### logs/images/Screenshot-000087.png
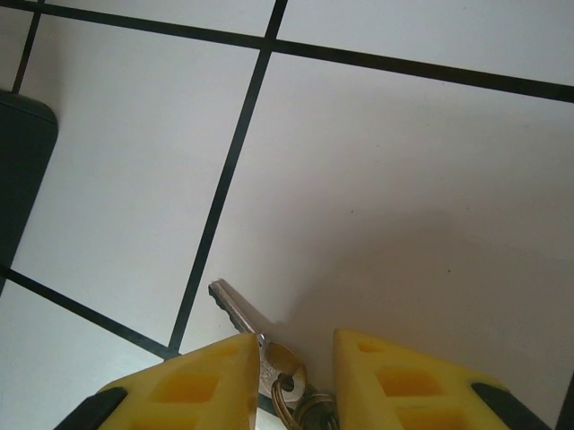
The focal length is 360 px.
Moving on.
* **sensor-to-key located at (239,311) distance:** 4 in
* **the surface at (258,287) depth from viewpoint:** 4 in
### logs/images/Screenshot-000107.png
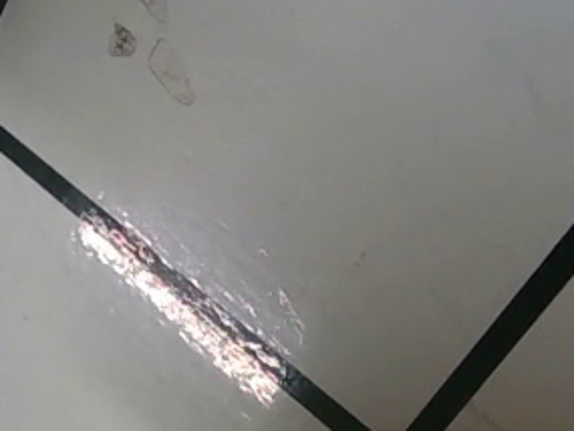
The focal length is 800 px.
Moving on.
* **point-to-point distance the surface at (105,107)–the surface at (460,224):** 2 in
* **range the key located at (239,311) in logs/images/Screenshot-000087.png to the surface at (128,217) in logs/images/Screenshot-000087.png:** 2 in
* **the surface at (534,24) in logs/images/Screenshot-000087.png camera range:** 3 in
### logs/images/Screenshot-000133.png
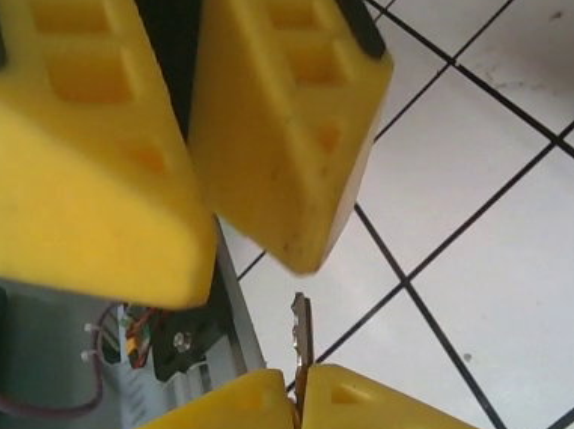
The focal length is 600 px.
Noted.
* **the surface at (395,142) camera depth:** 14 in
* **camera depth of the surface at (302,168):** 3 in
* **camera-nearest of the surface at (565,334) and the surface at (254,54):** the surface at (254,54)
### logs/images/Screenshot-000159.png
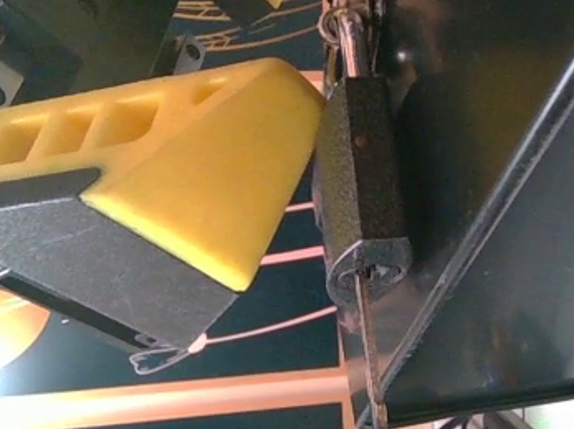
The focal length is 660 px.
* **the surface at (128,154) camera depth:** 4 in
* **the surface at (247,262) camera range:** 5 in
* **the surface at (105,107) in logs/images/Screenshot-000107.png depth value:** 5 in
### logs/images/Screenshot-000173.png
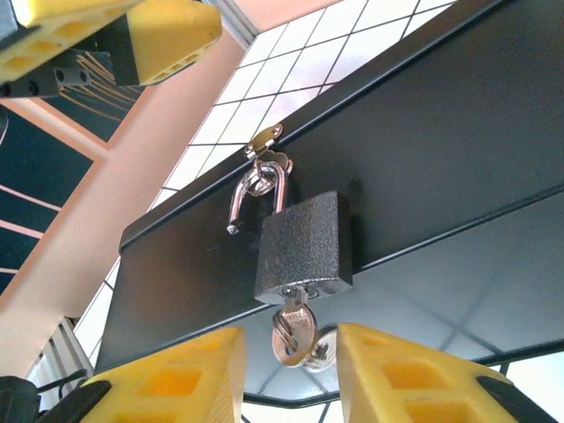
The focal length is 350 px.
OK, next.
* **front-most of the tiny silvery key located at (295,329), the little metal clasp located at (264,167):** the tiny silvery key
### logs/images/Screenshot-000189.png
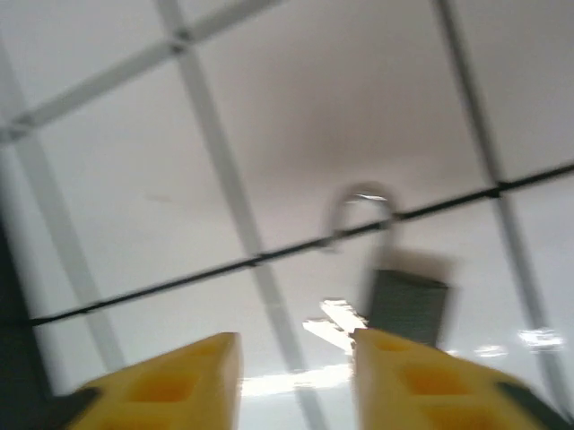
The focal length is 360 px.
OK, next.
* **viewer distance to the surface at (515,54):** 5 in
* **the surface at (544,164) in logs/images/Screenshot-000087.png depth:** 3 in
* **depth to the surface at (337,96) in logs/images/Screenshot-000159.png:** 4 in
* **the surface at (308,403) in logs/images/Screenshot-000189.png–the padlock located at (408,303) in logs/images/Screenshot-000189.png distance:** 3 in
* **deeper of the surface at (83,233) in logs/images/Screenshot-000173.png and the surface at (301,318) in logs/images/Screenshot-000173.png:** the surface at (83,233) in logs/images/Screenshot-000173.png
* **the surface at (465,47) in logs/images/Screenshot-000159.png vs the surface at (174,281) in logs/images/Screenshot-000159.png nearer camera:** the surface at (465,47) in logs/images/Screenshot-000159.png
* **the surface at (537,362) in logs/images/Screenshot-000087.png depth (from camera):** 3 in
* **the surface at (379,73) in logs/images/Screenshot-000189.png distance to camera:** 5 in
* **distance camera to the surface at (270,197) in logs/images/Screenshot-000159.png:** 5 in
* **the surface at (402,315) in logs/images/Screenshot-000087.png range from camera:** 4 in
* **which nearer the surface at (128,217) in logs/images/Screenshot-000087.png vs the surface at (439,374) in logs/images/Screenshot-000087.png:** the surface at (439,374) in logs/images/Screenshot-000087.png
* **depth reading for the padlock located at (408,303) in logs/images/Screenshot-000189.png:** 6 in
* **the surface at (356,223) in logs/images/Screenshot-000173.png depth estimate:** 4 in
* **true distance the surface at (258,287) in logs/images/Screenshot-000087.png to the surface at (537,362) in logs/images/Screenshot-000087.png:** 3 in
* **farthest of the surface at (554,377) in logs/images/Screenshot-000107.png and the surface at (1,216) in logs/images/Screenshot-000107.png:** the surface at (1,216) in logs/images/Screenshot-000107.png
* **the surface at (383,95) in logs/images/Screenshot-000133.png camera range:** 4 in
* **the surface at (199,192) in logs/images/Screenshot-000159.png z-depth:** 4 in
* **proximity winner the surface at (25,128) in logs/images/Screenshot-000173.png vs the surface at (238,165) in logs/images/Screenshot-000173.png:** the surface at (238,165) in logs/images/Screenshot-000173.png
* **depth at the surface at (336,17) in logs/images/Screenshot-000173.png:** 23 in
